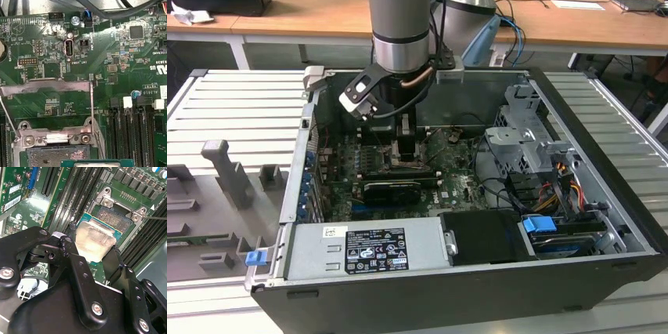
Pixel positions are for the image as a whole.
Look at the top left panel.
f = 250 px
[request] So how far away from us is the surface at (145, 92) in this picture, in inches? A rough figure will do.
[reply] roughly 8 inches
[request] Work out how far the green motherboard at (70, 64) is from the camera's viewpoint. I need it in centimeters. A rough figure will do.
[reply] roughly 22 centimeters
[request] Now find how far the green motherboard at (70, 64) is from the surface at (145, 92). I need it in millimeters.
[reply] roughly 68 millimeters
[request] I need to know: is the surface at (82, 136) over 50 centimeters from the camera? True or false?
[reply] false
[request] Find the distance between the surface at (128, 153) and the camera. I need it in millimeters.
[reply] roughly 204 millimeters
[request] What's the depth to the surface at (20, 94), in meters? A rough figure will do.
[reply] roughly 0.21 meters
